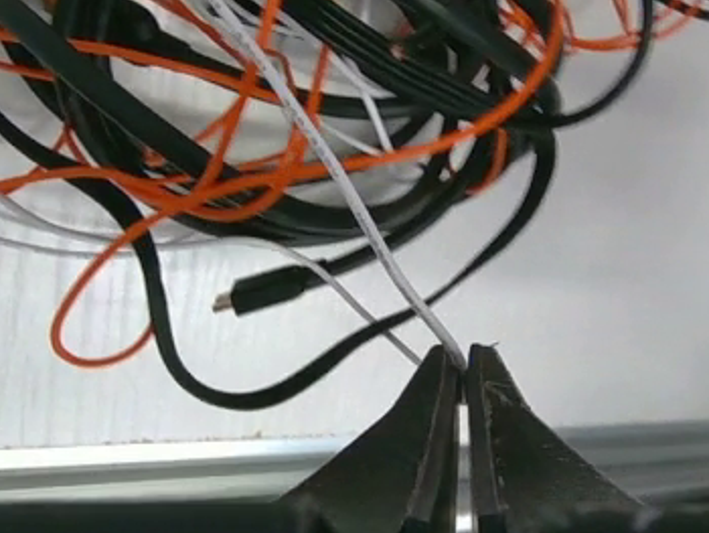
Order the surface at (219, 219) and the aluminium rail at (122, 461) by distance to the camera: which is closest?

The surface at (219, 219) is closer.

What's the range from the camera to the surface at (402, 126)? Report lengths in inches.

About 9.8 inches.

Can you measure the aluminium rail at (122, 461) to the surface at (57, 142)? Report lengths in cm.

Close to 10.6 centimeters.

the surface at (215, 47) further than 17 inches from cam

No

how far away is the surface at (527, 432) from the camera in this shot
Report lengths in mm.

98 millimeters.

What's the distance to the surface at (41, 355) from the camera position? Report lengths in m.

Close to 0.242 meters.

